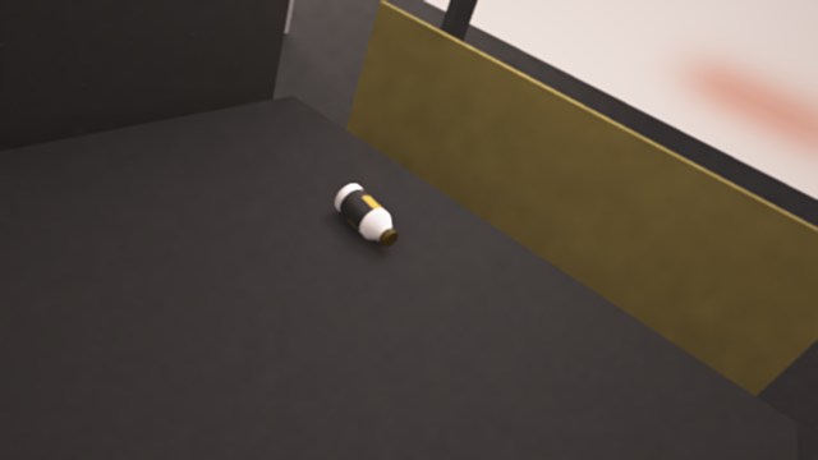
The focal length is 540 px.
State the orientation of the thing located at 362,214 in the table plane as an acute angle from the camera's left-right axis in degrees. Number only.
49
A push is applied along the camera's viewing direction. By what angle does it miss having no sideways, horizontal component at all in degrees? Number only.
56
